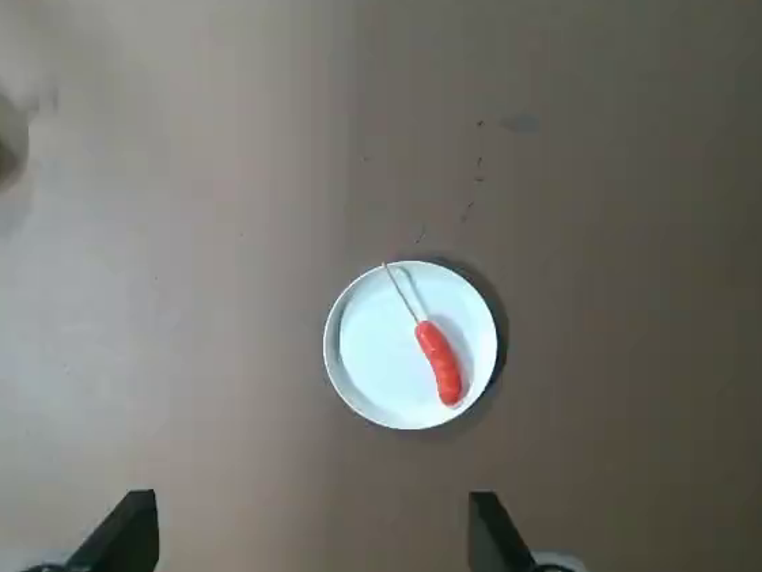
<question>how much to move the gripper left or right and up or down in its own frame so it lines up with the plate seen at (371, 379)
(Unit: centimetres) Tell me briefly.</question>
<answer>Go 3.6 cm to the right and 6.9 cm down.</answer>
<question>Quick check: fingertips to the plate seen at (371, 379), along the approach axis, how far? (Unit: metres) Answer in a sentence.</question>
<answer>Counting only the direction the gripper points, the plate seen at (371, 379) is ahead of the jaw tips by 0.420 m.</answer>
